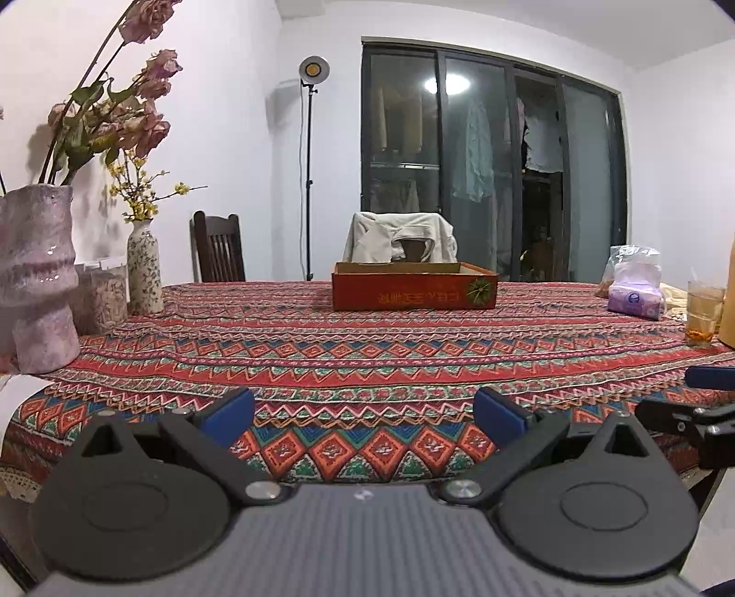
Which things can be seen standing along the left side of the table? A wavy pinkish-grey vase with dried pink flowers, a clear container, and a speckled vase with yellow flowers.
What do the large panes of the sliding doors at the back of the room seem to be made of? Glass in dark frames
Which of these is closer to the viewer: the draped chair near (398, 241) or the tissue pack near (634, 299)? tissue pack
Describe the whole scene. A table covered with a colourful patterned cloth stands in a white-walled room, seen from just behind a gripper with dark jaws. Vases of flowers stand on the left, an open red box sits toward the far side, and a few items are gathered on the right. Behind the table are chairs, a lamp on a tall stand and dark-framed sliding doors with clothes hanging beyond them.
